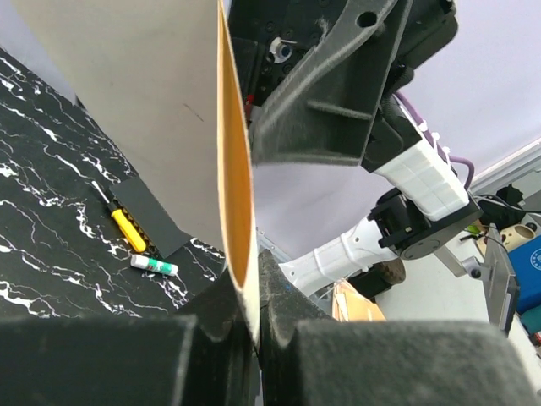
Operator: From where this photo was taken, how far away is the surface at (158, 266)? Round it. Use a full sentence.
Robot: The estimated depth of the surface at (158, 266) from the camera is 0.62 m.
Operator: checking depth order, the surface at (514, 121) or the surface at (439, 290) nearer the camera? Use a full sentence.
Robot: Between the surface at (514, 121) and the surface at (439, 290), the one that comes first in depth is the surface at (514, 121).
Operator: How far is the surface at (110, 218) to the surface at (439, 290)? Round it. Use a full sentence.
Robot: The distance of the surface at (110, 218) from the surface at (439, 290) is about 2.63 m.
Operator: From this vantage point, how far off is the surface at (18, 139)? Round it. Use a full sentence.
Robot: The image puts the surface at (18, 139) at a depth of 0.57 m.
Operator: Along the viewing direction, how far away is the surface at (36, 289)? Round it. Use a full sentence.
Robot: Along the camera's viewing axis, the surface at (36, 289) is 0.47 m out.
Operator: distance camera the surface at (110, 218)
Round it. Use a full sentence.
Robot: The surface at (110, 218) has a depth from the camera of 0.62 m.
Operator: Give me the depth of the surface at (181, 233). Round it. Use a full sentence.
Robot: From where the picture was taken, the surface at (181, 233) is about 0.70 m away.
